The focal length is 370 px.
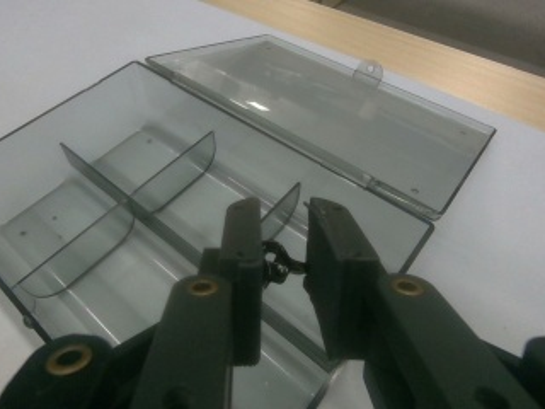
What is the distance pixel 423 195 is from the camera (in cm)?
21.0

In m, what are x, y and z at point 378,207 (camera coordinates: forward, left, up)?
(0.160, -0.045, -0.001)

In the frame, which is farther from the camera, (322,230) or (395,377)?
(322,230)

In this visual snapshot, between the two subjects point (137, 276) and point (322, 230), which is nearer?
point (322, 230)

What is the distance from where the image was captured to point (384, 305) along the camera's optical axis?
0.067 metres

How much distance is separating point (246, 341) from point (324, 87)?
222mm

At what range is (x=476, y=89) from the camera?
0.300 m

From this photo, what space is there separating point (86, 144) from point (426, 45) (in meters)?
0.295

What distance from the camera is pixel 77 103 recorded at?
7.50 inches

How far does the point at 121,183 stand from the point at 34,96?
4.77 inches

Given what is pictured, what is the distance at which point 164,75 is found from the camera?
7.96 inches

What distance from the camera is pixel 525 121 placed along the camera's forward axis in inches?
10.96

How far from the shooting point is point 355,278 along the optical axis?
75 millimetres

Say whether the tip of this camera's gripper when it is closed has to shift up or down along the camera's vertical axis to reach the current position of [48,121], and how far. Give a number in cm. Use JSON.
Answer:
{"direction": "up", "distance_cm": 4.9}

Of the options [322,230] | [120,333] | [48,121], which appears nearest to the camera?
[322,230]

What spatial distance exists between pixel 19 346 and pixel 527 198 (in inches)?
10.54

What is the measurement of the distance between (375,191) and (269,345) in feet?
0.258

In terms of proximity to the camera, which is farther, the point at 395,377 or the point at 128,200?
the point at 128,200

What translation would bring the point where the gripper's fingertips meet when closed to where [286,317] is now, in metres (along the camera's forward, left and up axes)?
(0.052, -0.004, -0.044)

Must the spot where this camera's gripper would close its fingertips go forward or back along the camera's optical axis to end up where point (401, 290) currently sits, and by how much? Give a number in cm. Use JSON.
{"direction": "back", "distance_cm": 4.2}

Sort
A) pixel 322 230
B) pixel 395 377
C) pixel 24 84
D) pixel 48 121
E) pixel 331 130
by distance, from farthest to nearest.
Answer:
pixel 24 84, pixel 331 130, pixel 48 121, pixel 322 230, pixel 395 377

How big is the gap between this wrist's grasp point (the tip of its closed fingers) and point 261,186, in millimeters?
95

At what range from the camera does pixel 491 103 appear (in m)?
0.290

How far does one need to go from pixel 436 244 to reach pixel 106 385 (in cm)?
17.7

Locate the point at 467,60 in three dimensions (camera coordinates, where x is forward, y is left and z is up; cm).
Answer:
(32.2, -16.5, 12.2)

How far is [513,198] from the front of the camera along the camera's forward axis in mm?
211

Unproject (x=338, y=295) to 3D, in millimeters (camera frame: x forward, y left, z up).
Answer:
(76, -13, -19)
